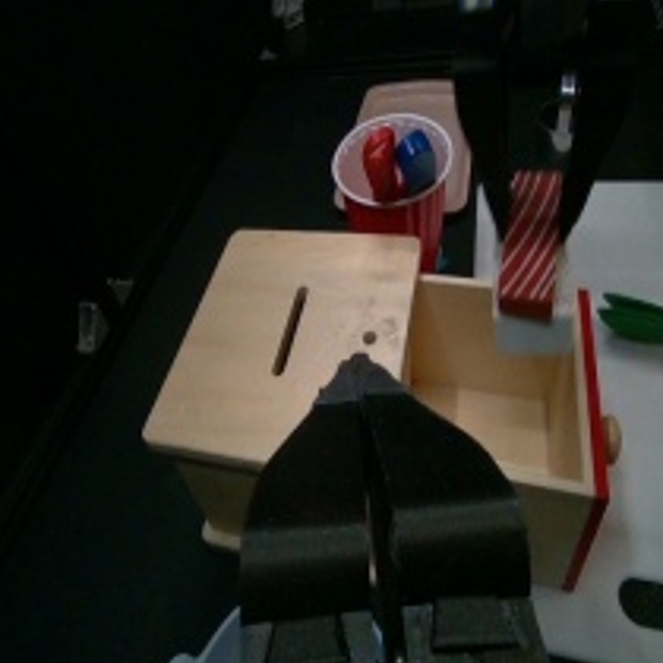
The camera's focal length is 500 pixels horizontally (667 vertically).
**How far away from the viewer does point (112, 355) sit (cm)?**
50.4 centimetres

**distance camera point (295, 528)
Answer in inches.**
2.7 inches

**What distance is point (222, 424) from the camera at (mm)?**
295 millimetres

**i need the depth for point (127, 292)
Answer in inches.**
20.9 inches

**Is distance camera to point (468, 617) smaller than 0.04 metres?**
no

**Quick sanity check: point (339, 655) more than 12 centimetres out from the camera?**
no

